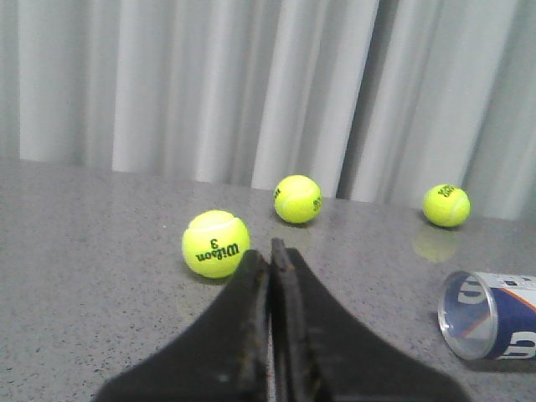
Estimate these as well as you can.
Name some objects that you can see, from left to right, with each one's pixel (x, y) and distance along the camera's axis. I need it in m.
1. yellow tennis ball: [214, 243], 0.388 m
2. yellow tennis ball: [298, 199], 0.542 m
3. yellow tennis ball: [445, 205], 0.615 m
4. blue and white can: [481, 315], 0.359 m

